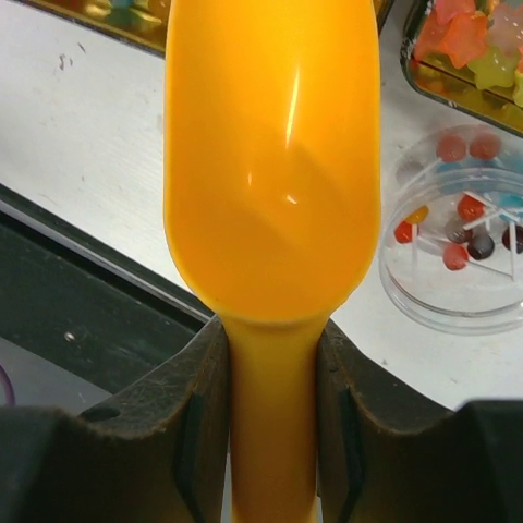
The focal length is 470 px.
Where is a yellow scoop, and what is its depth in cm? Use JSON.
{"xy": [272, 68], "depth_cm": 12.4}
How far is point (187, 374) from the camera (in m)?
0.091
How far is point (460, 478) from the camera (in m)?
0.035
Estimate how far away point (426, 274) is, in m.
0.288
